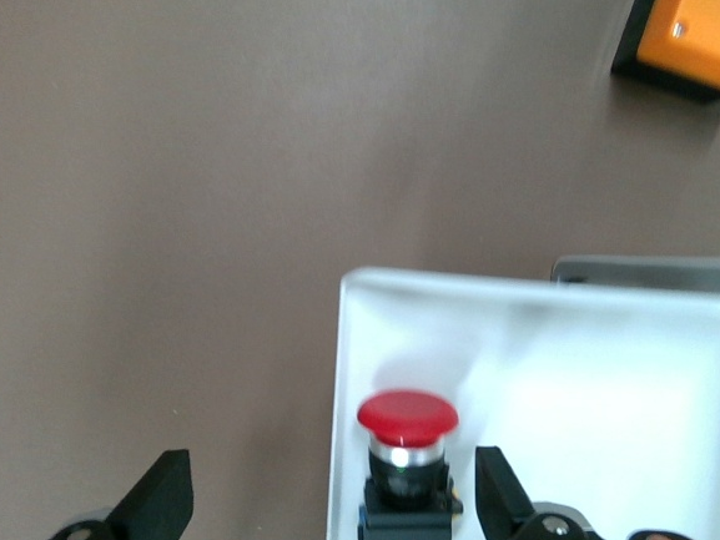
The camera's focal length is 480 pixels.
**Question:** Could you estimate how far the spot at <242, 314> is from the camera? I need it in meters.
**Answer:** Along the camera's viewing axis, the spot at <242, 314> is 0.349 meters out.

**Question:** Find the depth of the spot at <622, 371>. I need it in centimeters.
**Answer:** The range from the camera to the spot at <622, 371> is 20.9 centimeters.

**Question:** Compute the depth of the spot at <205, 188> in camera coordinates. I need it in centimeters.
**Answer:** The spot at <205, 188> is at a depth of 34.2 centimeters.

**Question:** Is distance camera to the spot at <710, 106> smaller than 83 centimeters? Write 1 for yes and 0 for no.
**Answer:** 1

